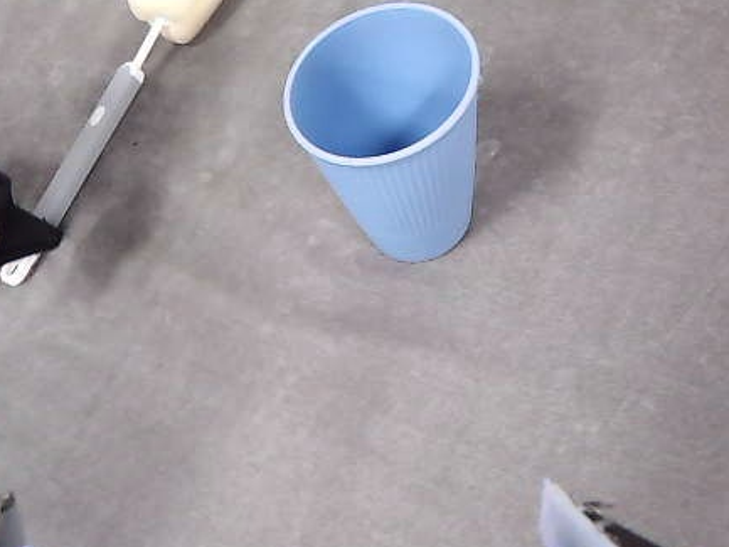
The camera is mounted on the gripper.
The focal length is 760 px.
(1) Depth to the cup, please.
Solution: roughly 14.5 inches
(2) To get my fingers lined up with the cup, which way and how far do I move sideways?
Solution: 1.8 inches right
